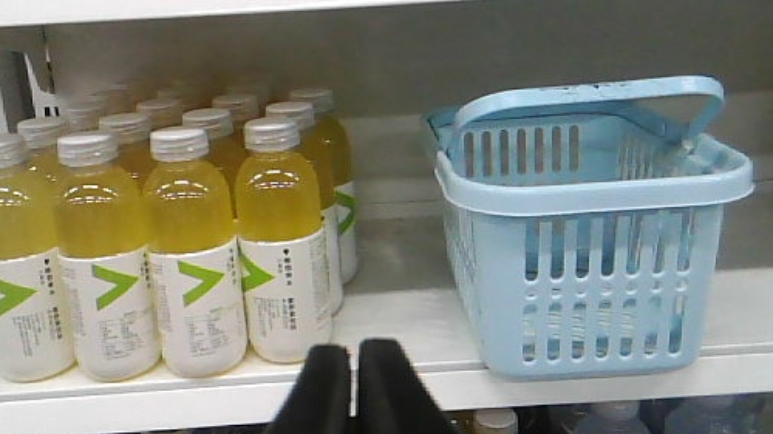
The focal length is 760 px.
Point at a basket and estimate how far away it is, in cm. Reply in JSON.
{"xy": [602, 281], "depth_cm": 50.6}
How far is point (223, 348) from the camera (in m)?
0.57
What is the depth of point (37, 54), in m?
0.81
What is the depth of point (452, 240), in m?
0.65
